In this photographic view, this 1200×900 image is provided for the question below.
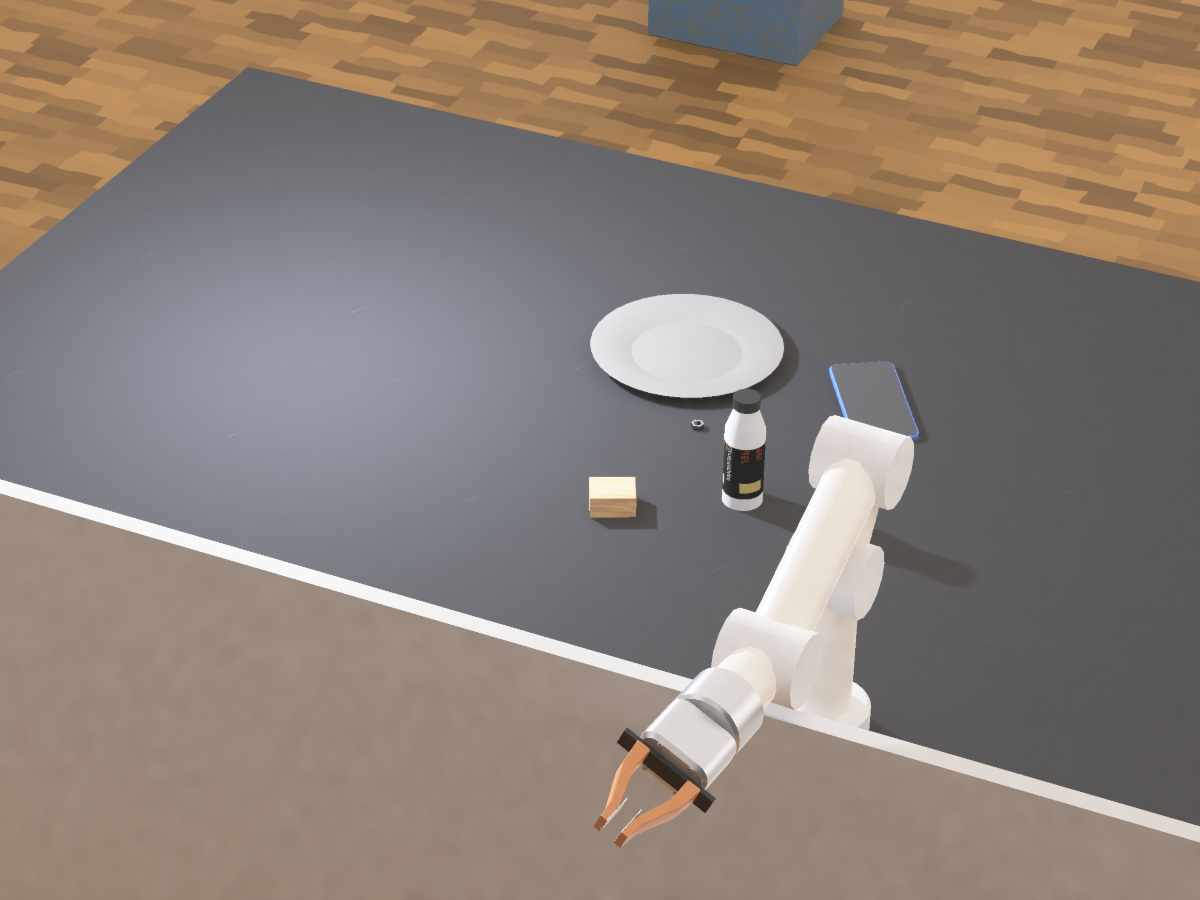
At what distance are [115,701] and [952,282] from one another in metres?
1.20

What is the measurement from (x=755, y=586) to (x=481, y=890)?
0.44 metres

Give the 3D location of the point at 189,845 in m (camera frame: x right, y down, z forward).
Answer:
(-0.431, 0.415, 3.082)

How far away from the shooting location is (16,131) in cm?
579.1

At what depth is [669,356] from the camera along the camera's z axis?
11.351 feet

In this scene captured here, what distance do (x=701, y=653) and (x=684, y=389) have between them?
47.5 cm

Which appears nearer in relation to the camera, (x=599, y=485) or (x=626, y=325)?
(x=599, y=485)

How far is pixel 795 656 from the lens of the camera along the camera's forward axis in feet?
8.51

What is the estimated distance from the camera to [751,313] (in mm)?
3523

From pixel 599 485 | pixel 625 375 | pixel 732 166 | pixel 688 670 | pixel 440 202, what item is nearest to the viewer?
pixel 688 670

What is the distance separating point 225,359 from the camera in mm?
3452

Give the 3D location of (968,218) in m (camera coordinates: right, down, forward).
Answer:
(0.696, -0.437, 5.544)

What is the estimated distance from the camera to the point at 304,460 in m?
3.28

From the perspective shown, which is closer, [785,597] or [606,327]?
[785,597]

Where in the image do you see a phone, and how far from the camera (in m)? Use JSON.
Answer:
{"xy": [873, 396], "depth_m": 3.386}

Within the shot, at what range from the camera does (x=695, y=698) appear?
8.328 feet

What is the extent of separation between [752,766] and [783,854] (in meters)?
0.10

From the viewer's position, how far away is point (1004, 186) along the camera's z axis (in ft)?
18.53

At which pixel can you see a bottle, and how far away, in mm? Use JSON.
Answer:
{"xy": [744, 453], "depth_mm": 3167}
